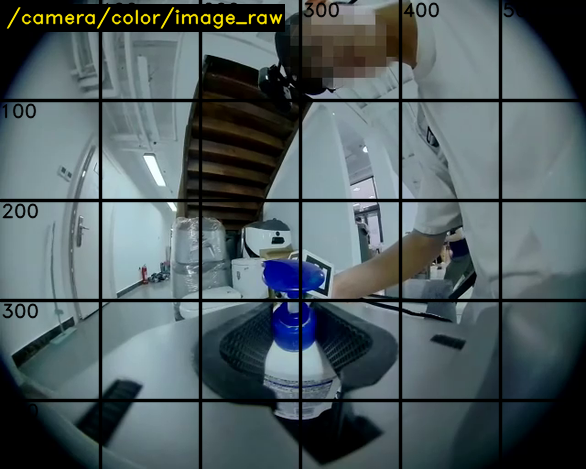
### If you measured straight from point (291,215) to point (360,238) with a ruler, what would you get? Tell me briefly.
Around 0.96 m, point to point.

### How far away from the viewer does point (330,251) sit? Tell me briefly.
Depth: 1.32 m.

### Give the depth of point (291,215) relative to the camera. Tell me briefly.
Around 1.87 m.

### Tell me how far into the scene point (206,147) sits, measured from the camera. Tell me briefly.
It's roughly 1.32 m from the lens.

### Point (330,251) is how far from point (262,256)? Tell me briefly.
I'd say 0.65 m.

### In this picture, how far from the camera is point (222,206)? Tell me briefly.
Approximately 2.05 m.

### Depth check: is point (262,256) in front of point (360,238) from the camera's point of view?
yes

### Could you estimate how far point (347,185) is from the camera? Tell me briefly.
Approximately 1.21 m.

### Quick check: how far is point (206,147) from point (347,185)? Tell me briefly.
~1.64 m

